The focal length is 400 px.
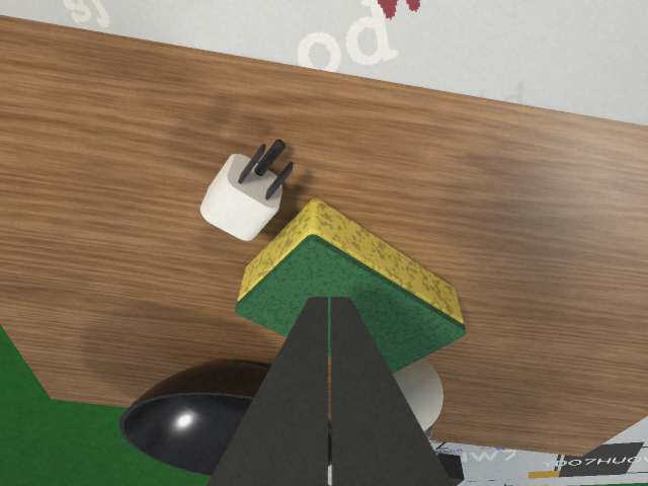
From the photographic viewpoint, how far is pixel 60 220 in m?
0.208

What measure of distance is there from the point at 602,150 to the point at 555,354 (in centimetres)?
15.9

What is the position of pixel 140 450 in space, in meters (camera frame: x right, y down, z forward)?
(-0.138, 0.156, 0.303)

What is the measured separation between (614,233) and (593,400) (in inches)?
7.17

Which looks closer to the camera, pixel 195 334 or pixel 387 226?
pixel 387 226

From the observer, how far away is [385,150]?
172 mm

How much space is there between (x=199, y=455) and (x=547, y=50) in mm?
362

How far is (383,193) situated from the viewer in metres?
0.187

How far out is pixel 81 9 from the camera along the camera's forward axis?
5.53 inches

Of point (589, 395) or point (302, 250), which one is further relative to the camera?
point (589, 395)

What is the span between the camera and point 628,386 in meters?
0.295

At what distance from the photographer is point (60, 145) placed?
0.177 meters

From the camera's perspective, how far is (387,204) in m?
0.191

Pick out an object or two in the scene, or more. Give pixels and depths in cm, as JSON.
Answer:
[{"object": "sponge", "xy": [356, 271], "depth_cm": 17.8}, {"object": "plug", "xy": [246, 195], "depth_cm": 16.0}, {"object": "cube", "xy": [453, 467], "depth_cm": 39.0}, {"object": "bowl", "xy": [194, 418], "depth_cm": 33.3}]

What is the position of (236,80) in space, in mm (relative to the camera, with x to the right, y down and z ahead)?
(-34, -62, 154)

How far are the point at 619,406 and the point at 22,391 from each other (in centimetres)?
271.3

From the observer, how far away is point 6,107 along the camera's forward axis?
166 millimetres

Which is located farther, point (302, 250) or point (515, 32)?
point (302, 250)
